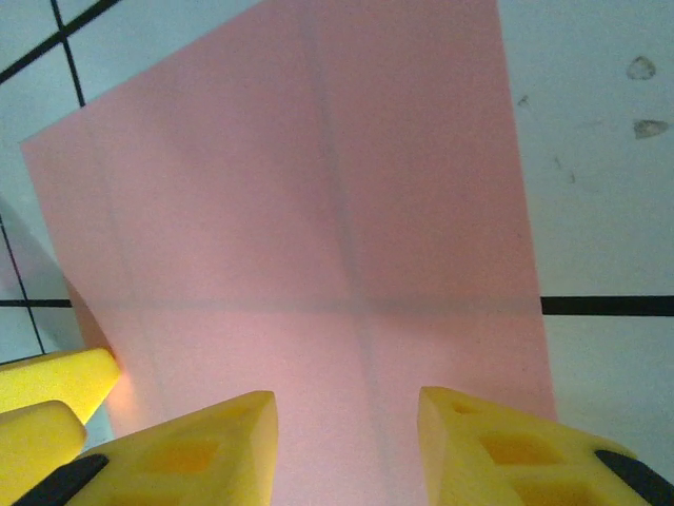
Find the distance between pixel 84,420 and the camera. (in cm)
roughly 17.4 cm

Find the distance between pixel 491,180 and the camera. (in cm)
roughly 8.4 cm

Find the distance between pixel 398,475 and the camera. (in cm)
roughly 11.6 cm

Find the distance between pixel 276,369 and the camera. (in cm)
roughly 13.1 cm

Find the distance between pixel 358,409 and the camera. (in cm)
roughly 11.7 cm

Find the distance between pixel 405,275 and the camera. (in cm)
roughly 10.0 cm

